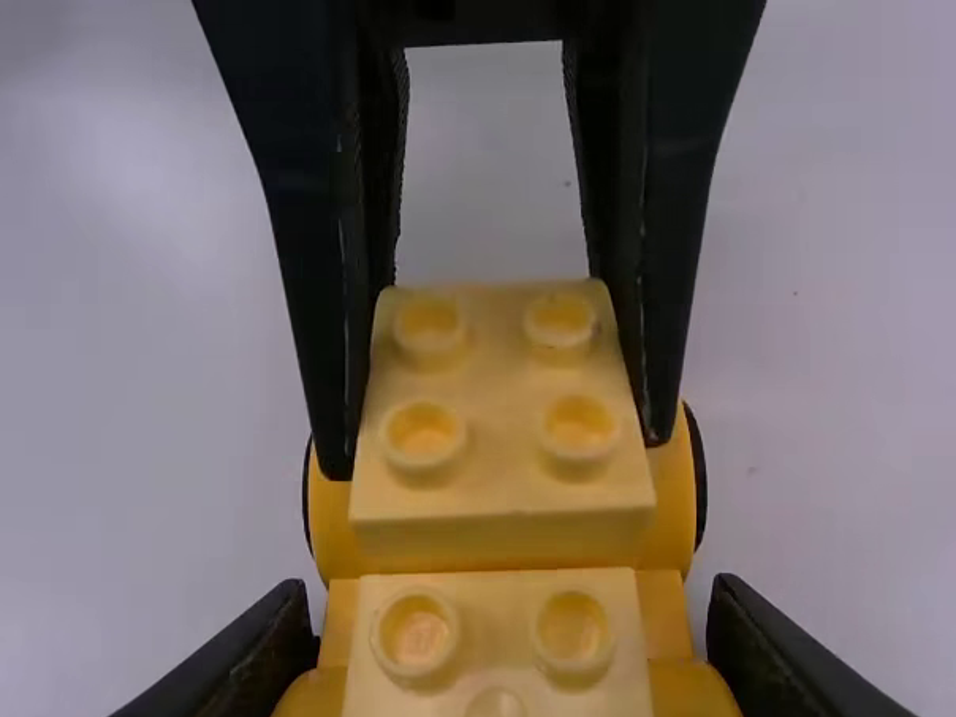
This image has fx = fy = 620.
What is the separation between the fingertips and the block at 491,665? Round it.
Approximately 0.03 m.

